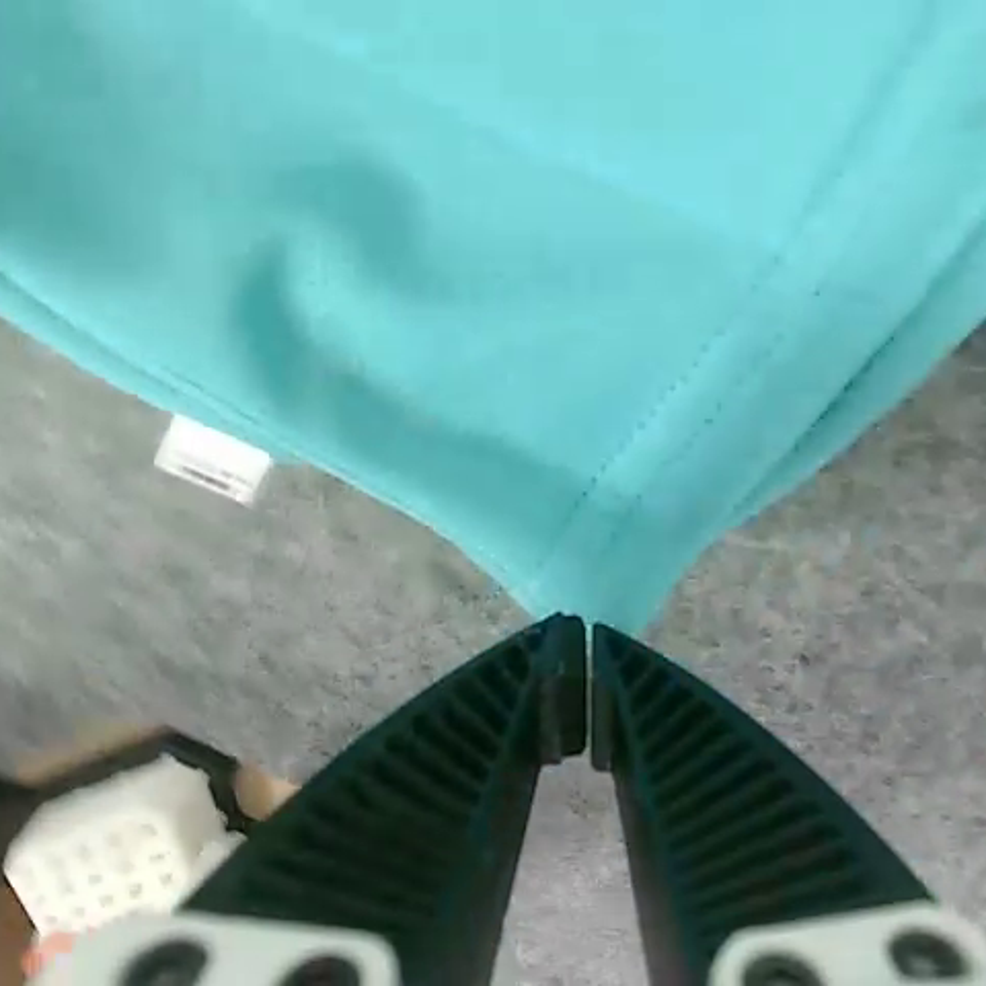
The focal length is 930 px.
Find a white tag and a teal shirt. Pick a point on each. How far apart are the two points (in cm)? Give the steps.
White tag: pixel (194, 452), depth: about 17.9 cm
Teal shirt: pixel (570, 272), depth: about 14.4 cm
Gap in the image plane: about 7.8 cm
Depth gap = 17.9 - 14.4 = 3.5 cm
Distance = sqrt(gap in the image plane^2 + depth gap^2) = sqrt(7.8^2 + 3.5^2) = 8.5 cm
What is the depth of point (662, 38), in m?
0.127
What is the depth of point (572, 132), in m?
0.135
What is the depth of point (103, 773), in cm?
23.2
